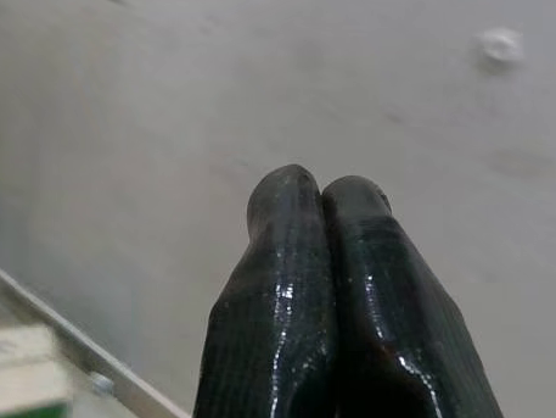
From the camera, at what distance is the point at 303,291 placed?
0.205 ft

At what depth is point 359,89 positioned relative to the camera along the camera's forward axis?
0.775 metres

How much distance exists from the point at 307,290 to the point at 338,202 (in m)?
0.024

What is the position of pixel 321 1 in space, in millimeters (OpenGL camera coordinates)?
(70, 329, -769)

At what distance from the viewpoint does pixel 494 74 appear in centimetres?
67.2

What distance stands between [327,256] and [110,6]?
99.9 cm

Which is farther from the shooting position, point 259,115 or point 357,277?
point 259,115

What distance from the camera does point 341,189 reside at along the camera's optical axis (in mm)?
89

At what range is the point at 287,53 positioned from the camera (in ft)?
2.646

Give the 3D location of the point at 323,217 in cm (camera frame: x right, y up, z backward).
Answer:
(0.7, -0.1, -8.1)

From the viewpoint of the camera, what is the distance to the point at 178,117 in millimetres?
917

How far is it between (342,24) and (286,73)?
0.119m

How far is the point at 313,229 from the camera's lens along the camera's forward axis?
0.241ft

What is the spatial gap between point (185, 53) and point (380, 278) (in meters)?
0.885

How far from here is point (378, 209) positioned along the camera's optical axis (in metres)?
0.081

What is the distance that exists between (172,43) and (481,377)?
91.3 centimetres

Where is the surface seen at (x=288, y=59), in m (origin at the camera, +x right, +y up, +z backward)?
(0.019, 0.247, -0.808)

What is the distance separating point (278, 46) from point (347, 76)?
0.129 meters

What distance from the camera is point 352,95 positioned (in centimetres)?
78.1
